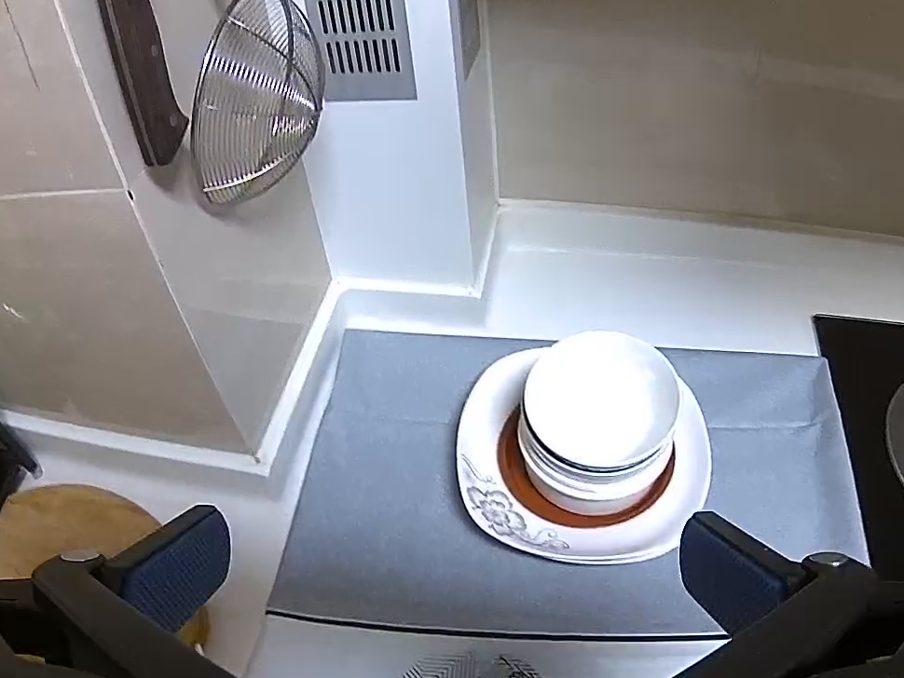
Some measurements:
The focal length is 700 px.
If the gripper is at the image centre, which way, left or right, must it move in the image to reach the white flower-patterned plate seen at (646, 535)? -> right
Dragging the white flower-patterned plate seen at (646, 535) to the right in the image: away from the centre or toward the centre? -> away from the centre
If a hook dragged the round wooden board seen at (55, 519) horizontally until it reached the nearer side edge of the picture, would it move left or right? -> left
